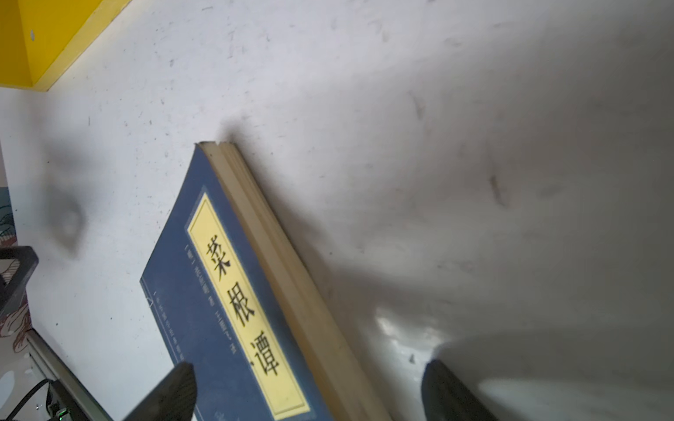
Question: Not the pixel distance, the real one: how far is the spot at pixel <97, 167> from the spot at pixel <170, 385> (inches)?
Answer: approx. 9.1 inches

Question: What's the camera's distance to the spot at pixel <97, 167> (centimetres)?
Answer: approx. 22.9 centimetres

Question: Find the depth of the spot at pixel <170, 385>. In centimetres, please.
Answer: approx. 7.7 centimetres

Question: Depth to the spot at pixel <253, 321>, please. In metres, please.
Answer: approx. 0.119 metres

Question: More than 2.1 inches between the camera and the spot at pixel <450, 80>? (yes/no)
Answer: yes

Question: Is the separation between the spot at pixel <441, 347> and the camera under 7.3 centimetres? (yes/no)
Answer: no

